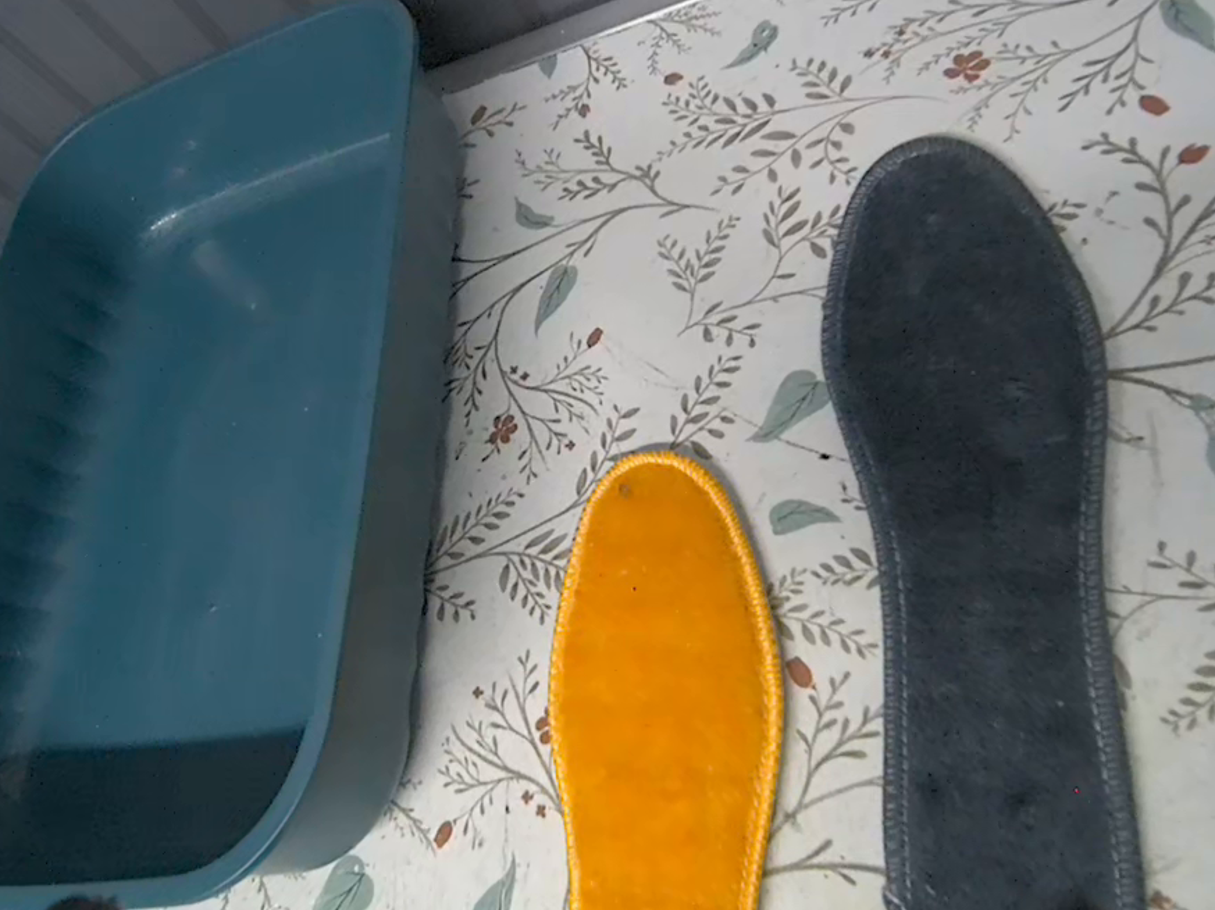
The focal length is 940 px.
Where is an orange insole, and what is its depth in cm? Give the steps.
Position in the image: (667, 666)
Opposite edges: (569, 861), (761, 866)
Apparent size = √((761 − 569)² + (866 − 861)²) = 192 px
Real size ≈ 5.9 cm
Distance = focal length × real size / apparent size = 940 × 5.9 / 192 = 28.9 cm
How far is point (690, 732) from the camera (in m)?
0.291
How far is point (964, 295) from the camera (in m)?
0.313
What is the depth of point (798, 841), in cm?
27.1
